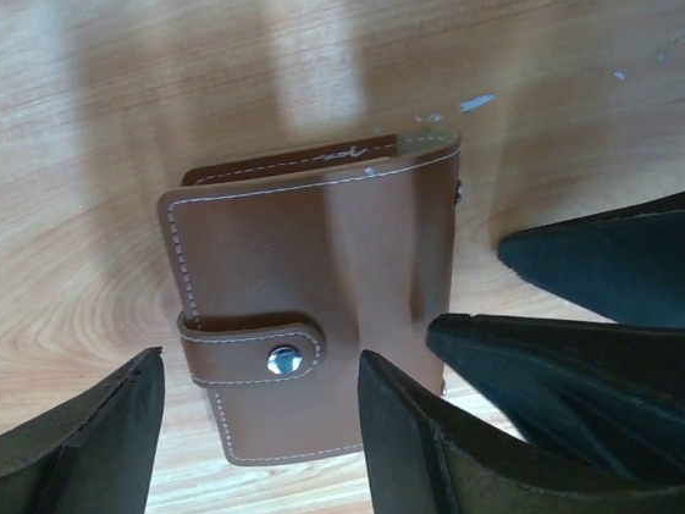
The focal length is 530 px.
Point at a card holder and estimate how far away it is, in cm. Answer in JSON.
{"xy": [307, 231], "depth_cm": 13.1}
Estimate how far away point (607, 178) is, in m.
0.153
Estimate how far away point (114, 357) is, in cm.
17.3
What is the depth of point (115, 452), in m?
0.098
